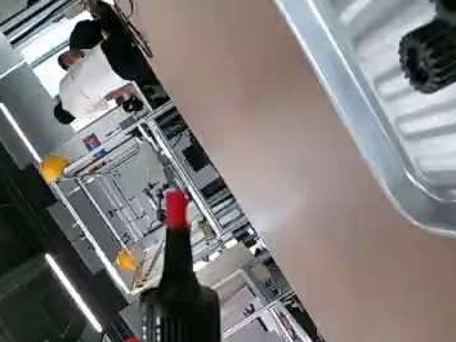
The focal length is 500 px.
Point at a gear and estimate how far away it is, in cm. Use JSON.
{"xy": [436, 47], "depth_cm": 15.5}
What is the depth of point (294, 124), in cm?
39.6
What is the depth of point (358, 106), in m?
0.242
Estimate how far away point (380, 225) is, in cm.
34.5
